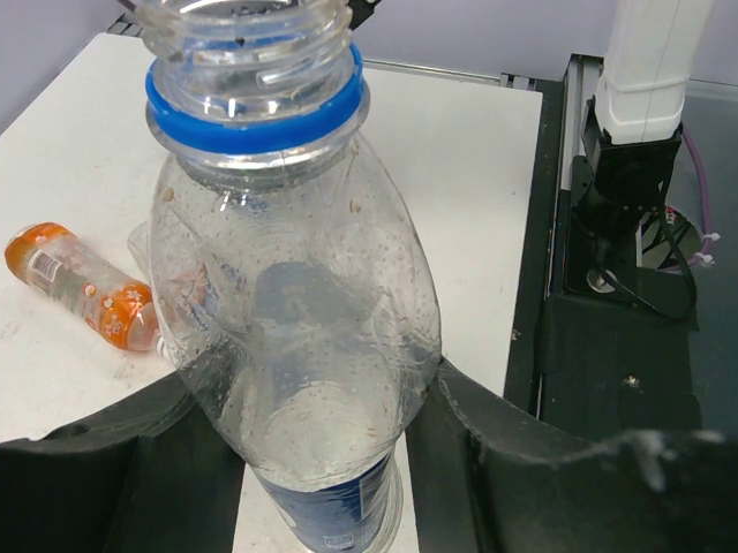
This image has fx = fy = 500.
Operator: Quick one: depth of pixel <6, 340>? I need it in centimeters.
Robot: Roughly 48.6 centimeters.
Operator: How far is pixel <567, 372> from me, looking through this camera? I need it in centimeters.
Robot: 46.3 centimeters.
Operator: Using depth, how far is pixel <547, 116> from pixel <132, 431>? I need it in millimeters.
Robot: 695 millimeters
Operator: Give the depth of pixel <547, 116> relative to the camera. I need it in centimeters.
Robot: About 66.8 centimeters from the camera.
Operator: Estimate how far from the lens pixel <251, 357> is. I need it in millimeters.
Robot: The depth is 85 millimeters.
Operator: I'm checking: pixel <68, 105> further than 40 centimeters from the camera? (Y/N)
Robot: Y
